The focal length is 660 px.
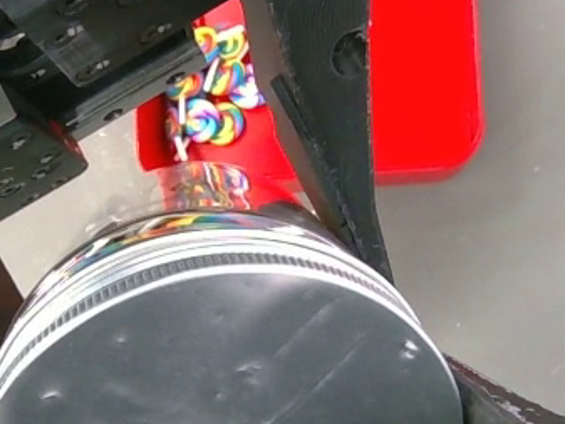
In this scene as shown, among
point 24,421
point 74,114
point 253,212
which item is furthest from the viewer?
point 74,114

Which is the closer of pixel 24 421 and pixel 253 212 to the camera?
pixel 24 421

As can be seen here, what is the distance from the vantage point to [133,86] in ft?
0.566

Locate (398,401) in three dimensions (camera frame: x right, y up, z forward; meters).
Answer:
(0.018, -0.030, 0.104)

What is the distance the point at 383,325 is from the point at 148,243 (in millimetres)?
38

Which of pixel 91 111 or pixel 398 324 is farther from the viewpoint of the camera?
pixel 91 111

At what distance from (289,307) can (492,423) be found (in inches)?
1.48

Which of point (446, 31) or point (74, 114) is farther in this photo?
point (446, 31)

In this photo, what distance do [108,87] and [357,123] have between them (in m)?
0.068

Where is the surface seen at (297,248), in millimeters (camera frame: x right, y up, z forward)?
(2, -6, 102)

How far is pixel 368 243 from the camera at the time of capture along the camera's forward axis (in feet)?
0.511

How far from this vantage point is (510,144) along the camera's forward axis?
0.391m

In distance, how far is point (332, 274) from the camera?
0.096 meters

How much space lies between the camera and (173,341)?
0.092 m

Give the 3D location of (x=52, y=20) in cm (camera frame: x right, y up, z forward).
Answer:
(-4.0, 3.3, 11.4)

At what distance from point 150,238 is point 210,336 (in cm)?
2.0

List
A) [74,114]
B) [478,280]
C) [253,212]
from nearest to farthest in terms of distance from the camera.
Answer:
[253,212], [74,114], [478,280]

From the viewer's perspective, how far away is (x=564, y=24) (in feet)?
1.292

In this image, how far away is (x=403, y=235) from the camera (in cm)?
39.5

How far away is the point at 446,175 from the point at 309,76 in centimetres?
26.1

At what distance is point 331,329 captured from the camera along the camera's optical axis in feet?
0.320

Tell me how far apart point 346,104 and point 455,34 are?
0.943 feet

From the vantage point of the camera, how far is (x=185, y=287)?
90 millimetres
